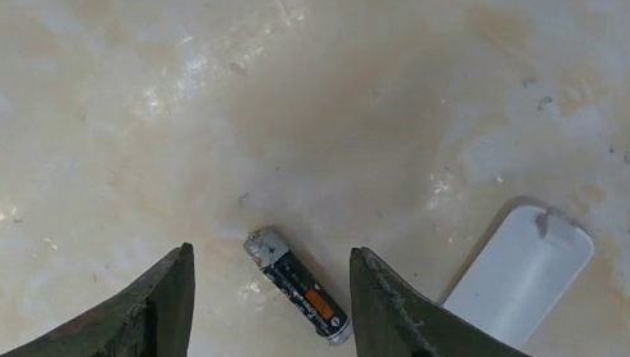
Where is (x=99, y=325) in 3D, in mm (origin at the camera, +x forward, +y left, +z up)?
(89, 36, -24)

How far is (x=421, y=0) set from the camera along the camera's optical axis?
0.147m

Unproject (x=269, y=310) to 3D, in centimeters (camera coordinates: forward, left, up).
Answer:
(17.7, 1.5, -4.2)

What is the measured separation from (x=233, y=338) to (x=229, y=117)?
0.241ft

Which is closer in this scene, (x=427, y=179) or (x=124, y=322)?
(x=124, y=322)

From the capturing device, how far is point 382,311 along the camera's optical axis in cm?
10.2

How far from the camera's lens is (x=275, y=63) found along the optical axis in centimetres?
15.4

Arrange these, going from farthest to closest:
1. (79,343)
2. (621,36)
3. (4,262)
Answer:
(4,262) > (621,36) > (79,343)

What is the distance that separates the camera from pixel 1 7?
15.5 centimetres

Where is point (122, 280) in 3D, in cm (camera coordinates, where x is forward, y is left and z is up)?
(17.8, 6.3, -3.3)

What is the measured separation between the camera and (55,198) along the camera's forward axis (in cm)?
17.1

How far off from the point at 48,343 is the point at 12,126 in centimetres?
10.6

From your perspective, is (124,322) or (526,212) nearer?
(124,322)

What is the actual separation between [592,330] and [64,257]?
0.167 m

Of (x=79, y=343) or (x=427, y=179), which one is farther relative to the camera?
(x=427, y=179)

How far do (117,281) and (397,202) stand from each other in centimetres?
9.4

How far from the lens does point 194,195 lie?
0.168 metres

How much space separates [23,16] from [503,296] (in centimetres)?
16.2

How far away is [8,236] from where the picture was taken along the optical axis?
0.579 feet

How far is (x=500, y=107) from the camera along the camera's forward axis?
0.505ft

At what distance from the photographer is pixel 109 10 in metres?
0.153

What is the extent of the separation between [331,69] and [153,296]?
81 millimetres

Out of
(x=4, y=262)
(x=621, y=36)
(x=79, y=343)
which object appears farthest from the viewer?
(x=4, y=262)
